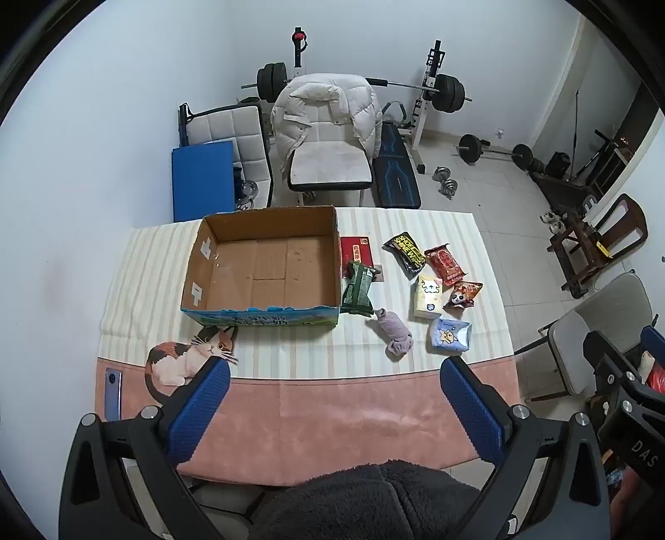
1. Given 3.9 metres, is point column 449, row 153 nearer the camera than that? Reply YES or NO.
YES.
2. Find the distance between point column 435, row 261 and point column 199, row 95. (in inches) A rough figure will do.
~55 inches.
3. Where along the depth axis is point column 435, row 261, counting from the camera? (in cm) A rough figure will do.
~64 centimetres.
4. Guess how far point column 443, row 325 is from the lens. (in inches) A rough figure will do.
~22 inches.
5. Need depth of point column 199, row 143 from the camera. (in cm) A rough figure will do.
~94 centimetres.
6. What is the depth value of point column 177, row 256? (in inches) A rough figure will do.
~25 inches.
